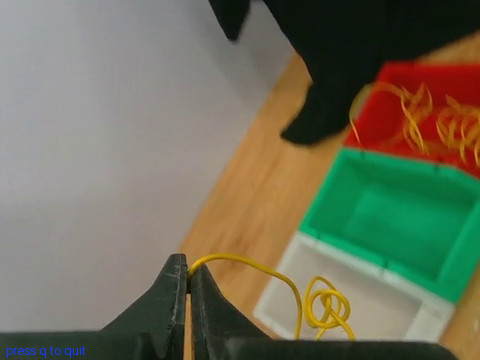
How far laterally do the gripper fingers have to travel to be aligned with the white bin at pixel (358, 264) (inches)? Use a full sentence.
The TCP must translate sideways to align with the white bin at pixel (358, 264), by 7.0 inches to the right.
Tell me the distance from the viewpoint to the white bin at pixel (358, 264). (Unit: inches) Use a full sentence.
The distance between the lens and the white bin at pixel (358, 264) is 17.1 inches.
